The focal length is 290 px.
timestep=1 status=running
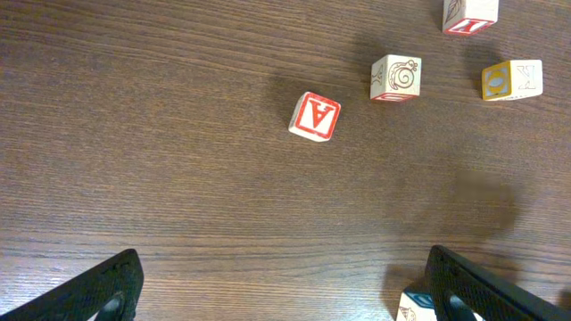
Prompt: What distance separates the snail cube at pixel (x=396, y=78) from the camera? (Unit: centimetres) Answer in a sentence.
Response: It's roughly 23.2 cm from the lens.

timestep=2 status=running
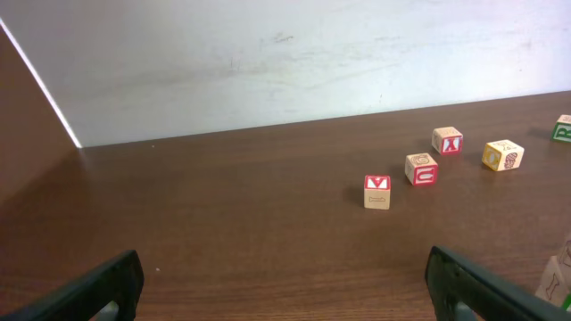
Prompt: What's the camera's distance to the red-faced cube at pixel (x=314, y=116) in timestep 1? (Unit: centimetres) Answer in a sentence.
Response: It's about 22.3 cm away.

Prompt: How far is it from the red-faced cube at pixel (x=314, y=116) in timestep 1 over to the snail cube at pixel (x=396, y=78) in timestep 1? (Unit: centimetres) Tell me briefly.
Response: Estimated: 7.5 cm.

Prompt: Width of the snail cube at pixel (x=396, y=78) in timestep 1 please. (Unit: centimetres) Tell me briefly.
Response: The snail cube at pixel (x=396, y=78) in timestep 1: about 4.0 cm.

